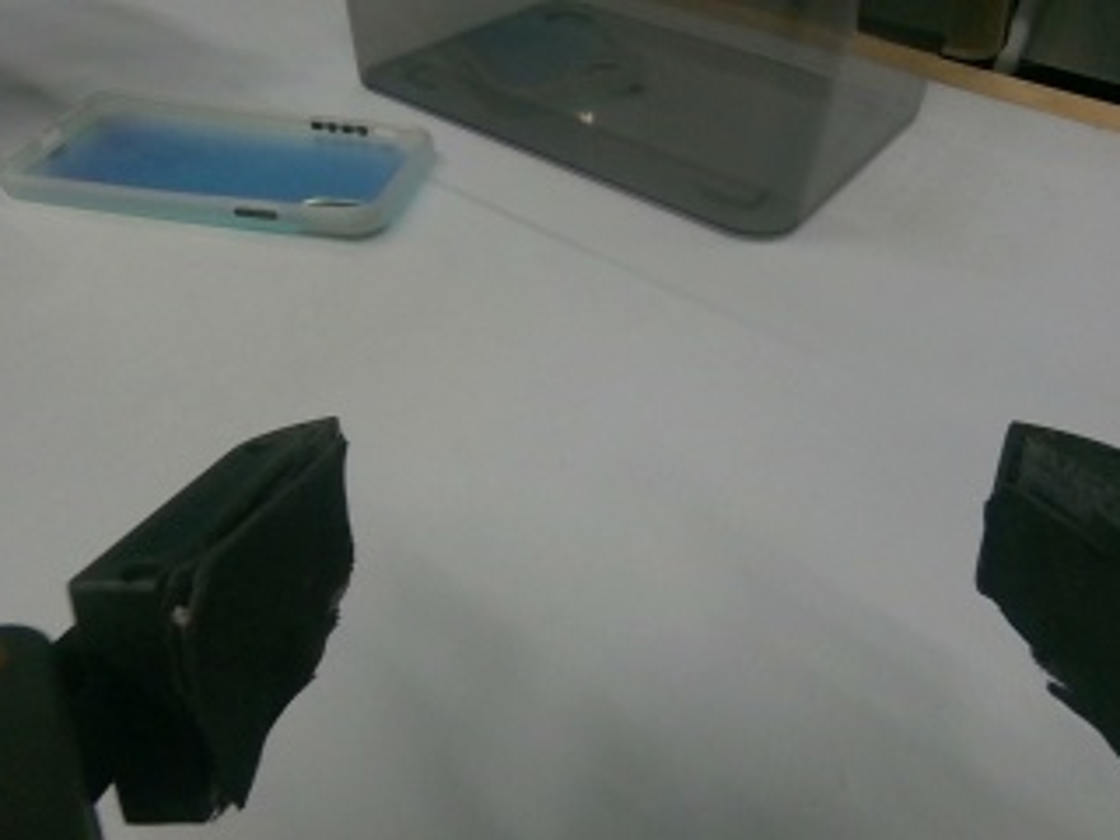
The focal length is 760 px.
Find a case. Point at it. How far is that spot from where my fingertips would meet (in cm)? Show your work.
Where the fingertips would meet: pixel (646, 463), depth ≈ 11.2 cm
Case: pixel (225, 166), depth ≈ 29.6 cm
Ahead = object depth - fingertip depth = 29.6 - 11.2 = 18.4 cm
Right of the fingertips ≈ -15.0 cm
Down from the fingertips ≈ -10.5 cm
Distance = sqrt(ahead^2 + right^2 + down^2) = sqrt(18.4^2 + (-15.0)^2 + (-10.5)^2) = 26.0 cm
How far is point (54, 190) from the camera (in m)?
0.274
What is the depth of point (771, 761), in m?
0.147
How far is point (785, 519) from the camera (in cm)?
18.8
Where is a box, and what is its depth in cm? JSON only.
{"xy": [705, 99], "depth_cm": 25.0}
